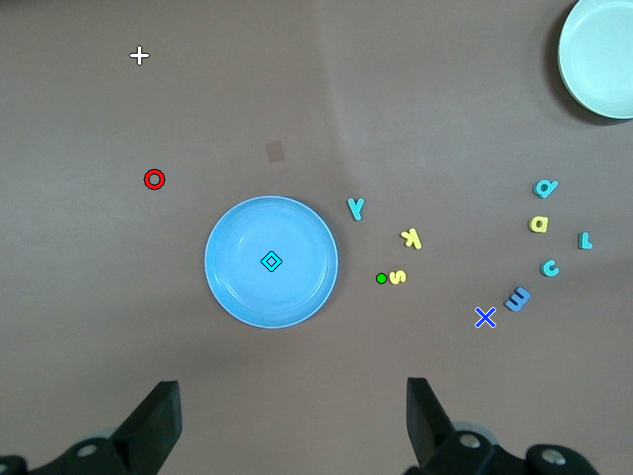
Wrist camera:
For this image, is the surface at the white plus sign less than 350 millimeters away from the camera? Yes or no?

no

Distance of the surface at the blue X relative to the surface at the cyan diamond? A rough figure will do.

Best guess: 346 millimeters.

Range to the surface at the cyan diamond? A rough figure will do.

Roughly 587 millimeters from the viewpoint.

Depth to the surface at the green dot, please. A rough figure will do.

The depth is 596 millimeters.

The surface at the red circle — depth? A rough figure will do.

About 580 millimeters.

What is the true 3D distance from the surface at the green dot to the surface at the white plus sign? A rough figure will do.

Close to 494 millimeters.

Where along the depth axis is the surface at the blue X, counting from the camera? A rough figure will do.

Looks like 602 millimeters.

